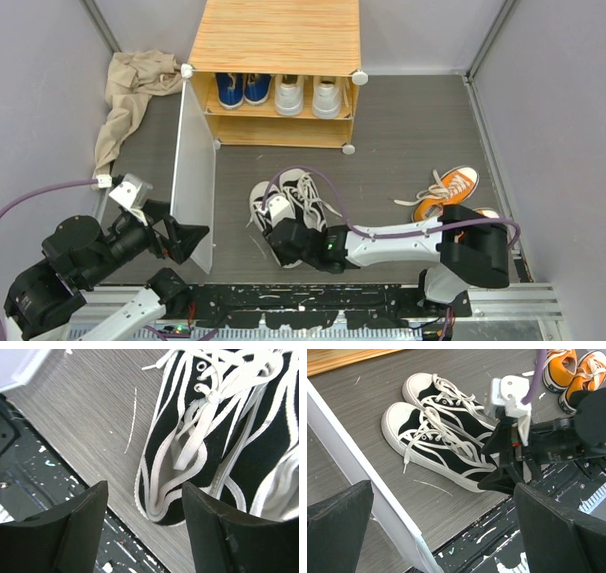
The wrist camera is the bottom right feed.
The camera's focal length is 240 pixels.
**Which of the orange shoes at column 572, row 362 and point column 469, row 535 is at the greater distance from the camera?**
The orange shoes at column 572, row 362

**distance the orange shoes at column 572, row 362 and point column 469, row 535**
Roughly 515 mm

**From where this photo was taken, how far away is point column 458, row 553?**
Roughly 425 mm

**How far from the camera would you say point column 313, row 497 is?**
Roughly 390 mm

